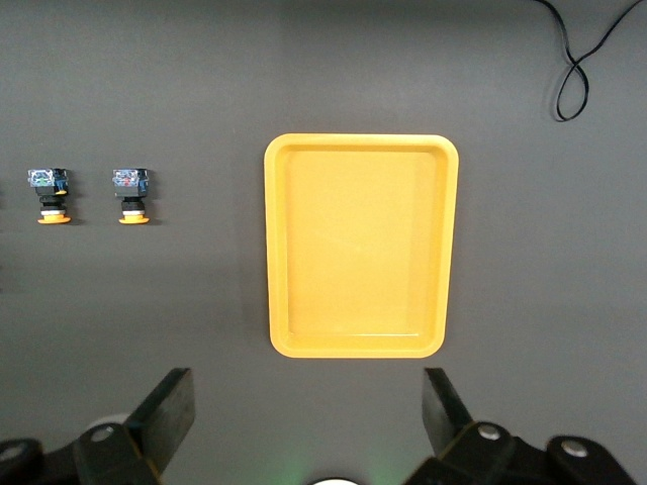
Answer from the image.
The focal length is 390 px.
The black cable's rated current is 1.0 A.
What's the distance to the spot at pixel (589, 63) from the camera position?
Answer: The estimated depth of the spot at pixel (589, 63) from the camera is 52.9 centimeters.
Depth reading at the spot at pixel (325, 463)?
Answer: The spot at pixel (325, 463) lies at roughly 68.1 centimeters from the camera.
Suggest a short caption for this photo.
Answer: Workspace seen from a robot gripper
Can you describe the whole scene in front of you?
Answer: A yellow tray with nothing in it lies on a plain grey surface, with two small dark items with yellow ends to its left. A looped black cable is at the top right. Your two dark gripper fingers reach in from the bottom edge.
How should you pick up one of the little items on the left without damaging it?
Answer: Close your fingers gently around its body and lift it slowly straight up.
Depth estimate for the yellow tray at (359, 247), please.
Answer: The yellow tray at (359, 247) lies at roughly 58.7 centimeters from the camera.
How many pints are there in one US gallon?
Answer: There are 8 US pints in one US gallon.
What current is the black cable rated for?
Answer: 1.0 A
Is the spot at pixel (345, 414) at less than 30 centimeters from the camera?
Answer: no
